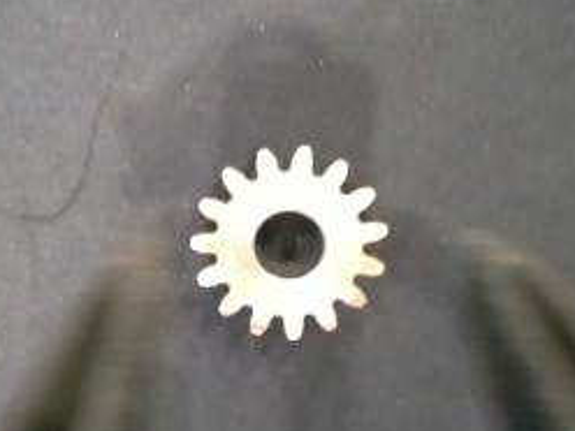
Operator: Work out which of point (348, 179) and point (495, 283) is closer to the camera. Answer in JSON.
Robot: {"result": "point (495, 283)"}
Operator: Point (559, 251) — depth? Give it in millimeters. Answer in JSON.
Robot: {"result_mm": 188}
Operator: depth from camera for point (154, 114)
Give it in millimeters. Answer in JSON.
Robot: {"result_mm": 180}
Operator: Distance of point (172, 31) from the lens? Give it in millimeters. Answer in JSON.
Robot: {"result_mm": 178}
Operator: I'd like the distance from the camera to point (35, 79). Give it in millimeters. Answer in JSON.
Robot: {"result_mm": 178}
Operator: At what distance from the camera does point (121, 223) appear? Give it in millimeters. Answer in JSON.
Robot: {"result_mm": 184}
